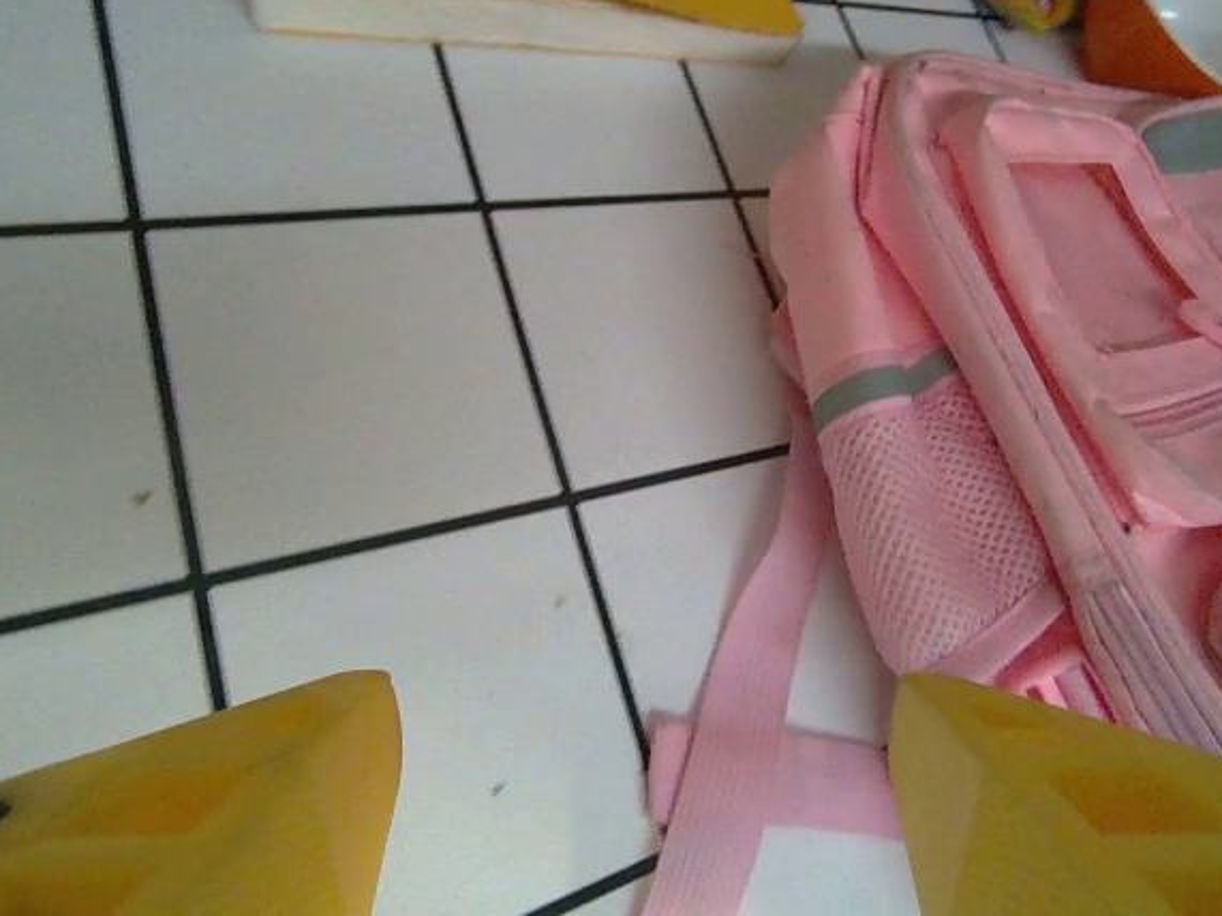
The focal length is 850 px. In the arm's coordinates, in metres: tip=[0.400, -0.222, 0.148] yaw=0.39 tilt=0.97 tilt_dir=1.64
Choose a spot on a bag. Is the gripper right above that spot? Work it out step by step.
Bag: pixel (1049, 339)
Going straight down, the gripper lands at: (408, 762)
Offset right in the image ~ 0.162 m
Offset up in the image ~ 0.118 m
Image right, in the arm's axes = (cos(yaw), sin(yaw)) = (cos(0.39), sin(0.39)) = (0.925, 0.380)
Image up, in the arm's axes = (-sin(yaw), cos(yaw)) = (-0.380, 0.925)
Move = offset right * image right + offset up * image up = 0.162 * (0.925, 0.380) + 0.118 * (-0.380, 0.925) = (0.105, 0.171) m
New position = tip + move = (0.400, -0.222) + (0.105, 0.171) = (0.505, -0.051) m
Length of the move = sqrt(0.105**2 + 0.171**2) = 0.201 m
Lined up (within 0.02 m)? 0.201 >= 0.02, so no
